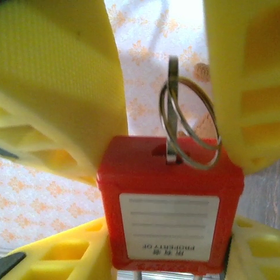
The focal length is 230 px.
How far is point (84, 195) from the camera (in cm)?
71.9
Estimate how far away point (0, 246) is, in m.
0.815
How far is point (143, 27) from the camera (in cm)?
53.9
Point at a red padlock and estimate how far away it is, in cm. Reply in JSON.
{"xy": [170, 175], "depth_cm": 5.9}
